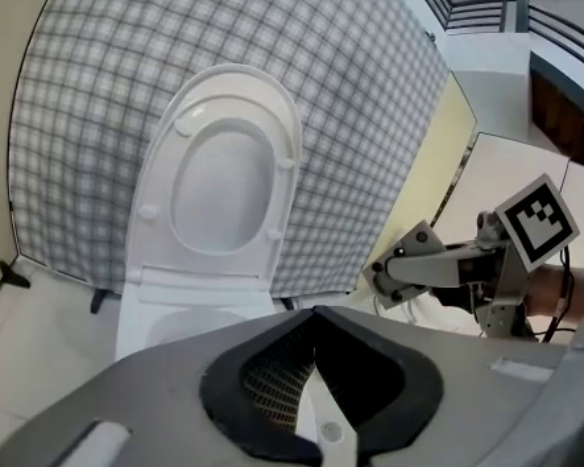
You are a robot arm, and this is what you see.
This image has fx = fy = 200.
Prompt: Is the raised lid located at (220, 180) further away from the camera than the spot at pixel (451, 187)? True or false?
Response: false

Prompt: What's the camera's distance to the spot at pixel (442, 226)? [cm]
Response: Around 151.7 cm.

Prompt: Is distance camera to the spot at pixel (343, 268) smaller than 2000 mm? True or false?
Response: true

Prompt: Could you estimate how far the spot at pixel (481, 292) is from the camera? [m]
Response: The camera is 0.152 m from the spot at pixel (481, 292).

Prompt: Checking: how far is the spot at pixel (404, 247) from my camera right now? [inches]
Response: It's about 8.2 in away.

